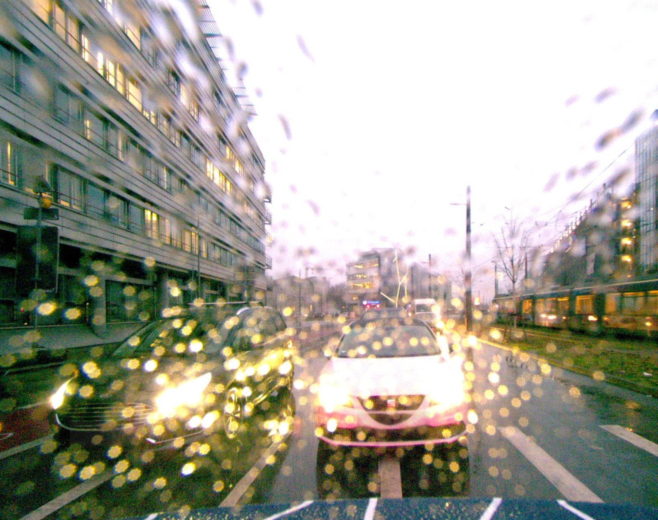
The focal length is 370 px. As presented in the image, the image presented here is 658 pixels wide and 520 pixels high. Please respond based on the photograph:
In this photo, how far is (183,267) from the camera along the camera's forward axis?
25.4 m

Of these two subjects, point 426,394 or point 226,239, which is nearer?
point 426,394

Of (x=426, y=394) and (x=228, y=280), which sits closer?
(x=426, y=394)

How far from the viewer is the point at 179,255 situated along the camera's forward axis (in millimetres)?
25176

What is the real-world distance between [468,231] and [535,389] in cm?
1825

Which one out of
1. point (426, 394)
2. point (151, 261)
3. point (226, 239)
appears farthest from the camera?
point (226, 239)

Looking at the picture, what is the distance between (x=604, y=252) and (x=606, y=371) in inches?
2948

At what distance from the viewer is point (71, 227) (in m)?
16.3

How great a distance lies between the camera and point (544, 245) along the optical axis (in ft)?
75.4

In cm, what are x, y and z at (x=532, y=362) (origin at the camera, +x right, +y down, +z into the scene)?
(596, 296, 976)

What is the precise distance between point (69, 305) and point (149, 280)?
626cm

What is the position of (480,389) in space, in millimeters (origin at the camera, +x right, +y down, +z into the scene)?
(3108, 2618, 6877)

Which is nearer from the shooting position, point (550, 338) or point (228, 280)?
point (550, 338)

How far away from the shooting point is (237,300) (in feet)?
135

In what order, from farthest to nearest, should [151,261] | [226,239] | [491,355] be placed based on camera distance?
[226,239] > [151,261] > [491,355]

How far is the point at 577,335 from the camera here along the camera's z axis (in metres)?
21.1

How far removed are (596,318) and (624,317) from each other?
2625 mm

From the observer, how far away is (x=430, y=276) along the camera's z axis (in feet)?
172

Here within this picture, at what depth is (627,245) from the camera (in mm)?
61378

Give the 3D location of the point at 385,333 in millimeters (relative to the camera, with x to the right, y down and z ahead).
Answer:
(842, 1098, 5286)

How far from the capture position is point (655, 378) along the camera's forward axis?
6968 mm

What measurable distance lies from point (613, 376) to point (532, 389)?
1925mm

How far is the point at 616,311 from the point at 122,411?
75.7ft
